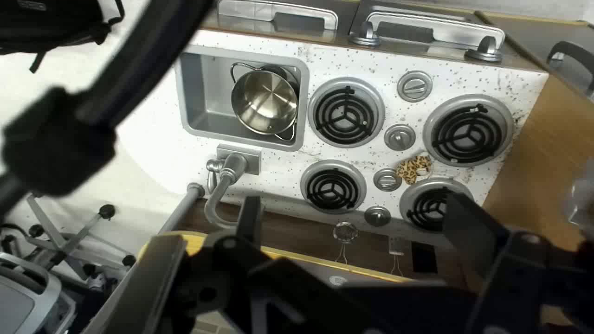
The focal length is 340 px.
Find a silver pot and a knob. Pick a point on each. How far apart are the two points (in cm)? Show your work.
Silver pot: at (264, 101), depth: about 63.9 cm
Knob: at (388, 179), depth: about 66.0 cm
Difference across the image: about 27.9 cm
Depth difference = 66.0 - 63.9 = 2.1 cm
Distance = sqrt(difference across the image^2 + depth difference^2) = sqrt(27.9^2 + 2.1^2) = 28.0 cm
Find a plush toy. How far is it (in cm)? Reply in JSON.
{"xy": [414, 169], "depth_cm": 61.4}
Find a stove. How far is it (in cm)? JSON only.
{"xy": [376, 155], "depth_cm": 63.8}
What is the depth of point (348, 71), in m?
0.562
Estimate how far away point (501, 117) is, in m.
0.537
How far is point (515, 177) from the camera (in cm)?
54.9
